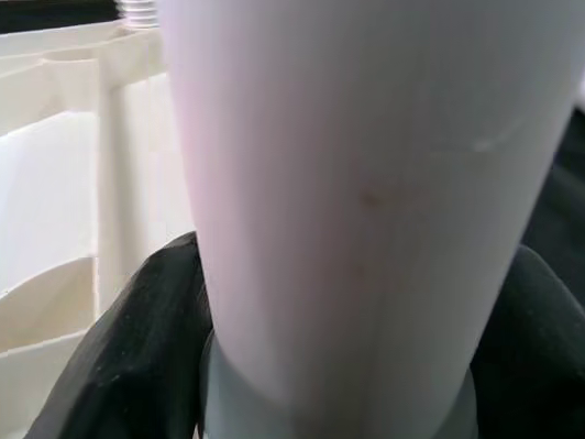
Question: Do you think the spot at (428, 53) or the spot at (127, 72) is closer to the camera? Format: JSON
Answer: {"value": "spot at (428, 53)"}

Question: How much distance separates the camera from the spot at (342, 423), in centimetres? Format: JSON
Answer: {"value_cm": 5.7}

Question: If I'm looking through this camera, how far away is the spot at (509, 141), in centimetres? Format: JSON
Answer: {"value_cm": 4.9}

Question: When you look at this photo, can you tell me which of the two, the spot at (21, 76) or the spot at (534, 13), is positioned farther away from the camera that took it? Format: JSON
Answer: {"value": "spot at (21, 76)"}

